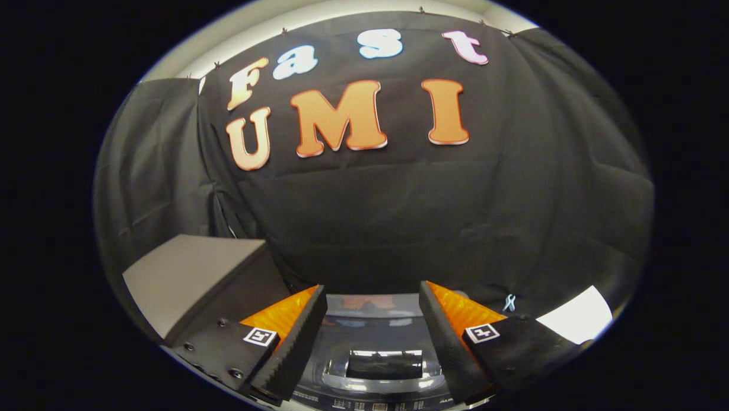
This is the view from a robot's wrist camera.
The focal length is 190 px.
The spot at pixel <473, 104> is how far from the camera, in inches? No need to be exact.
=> 23
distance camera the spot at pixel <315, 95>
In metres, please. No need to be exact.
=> 0.67
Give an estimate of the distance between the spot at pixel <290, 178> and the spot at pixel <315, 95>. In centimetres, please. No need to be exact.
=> 43
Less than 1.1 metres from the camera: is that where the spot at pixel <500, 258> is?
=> yes
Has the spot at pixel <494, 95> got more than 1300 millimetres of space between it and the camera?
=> no
